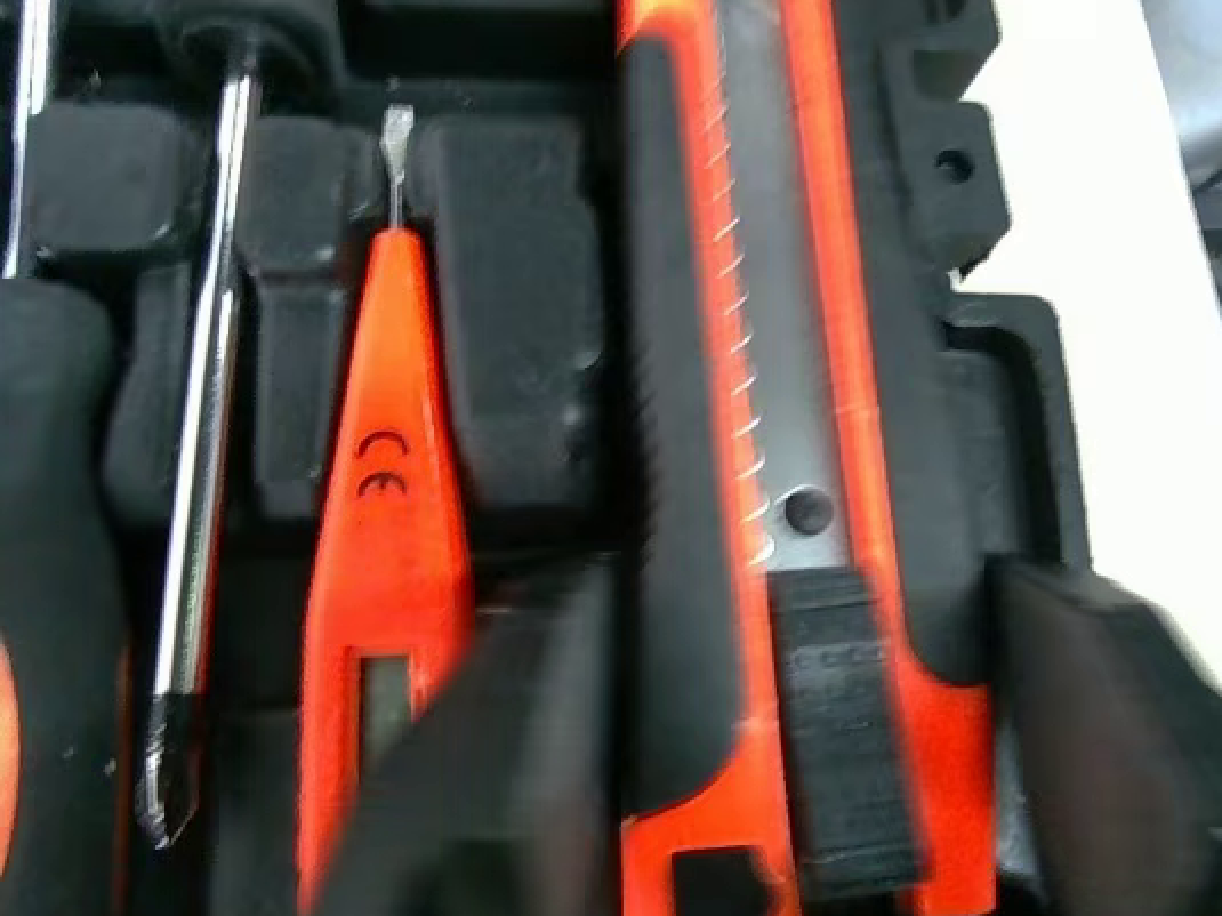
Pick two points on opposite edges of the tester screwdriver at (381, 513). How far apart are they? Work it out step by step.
Real size ≈ 1.4 cm
Edge pixels: (326, 510), (463, 518)
Size in the image = √((463 - 326)² + (518 - 510)²) = 137 px
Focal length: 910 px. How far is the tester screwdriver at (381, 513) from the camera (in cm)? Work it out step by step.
Depth = focal length × real size / size in the image = 910 × 1.4 / 137 = 9.3 cm
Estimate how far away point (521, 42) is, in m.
0.125
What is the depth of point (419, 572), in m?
0.094
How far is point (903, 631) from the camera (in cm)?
9.6
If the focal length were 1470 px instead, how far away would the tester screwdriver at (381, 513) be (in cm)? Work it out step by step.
Depth = focal length × real size / size in the image = 1470 × 1.4 / 137 = 15.0 cm
